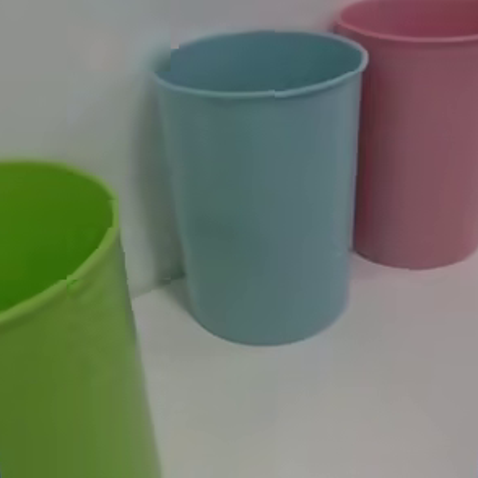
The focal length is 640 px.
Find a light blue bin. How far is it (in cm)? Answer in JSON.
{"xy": [264, 191], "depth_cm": 46.2}
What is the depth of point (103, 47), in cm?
49.7
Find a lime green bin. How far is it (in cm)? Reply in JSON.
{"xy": [4, 394], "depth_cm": 25.3}
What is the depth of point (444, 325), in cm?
55.2
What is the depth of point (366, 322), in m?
0.564
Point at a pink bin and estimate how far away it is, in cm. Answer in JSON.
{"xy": [428, 134], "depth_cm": 54.2}
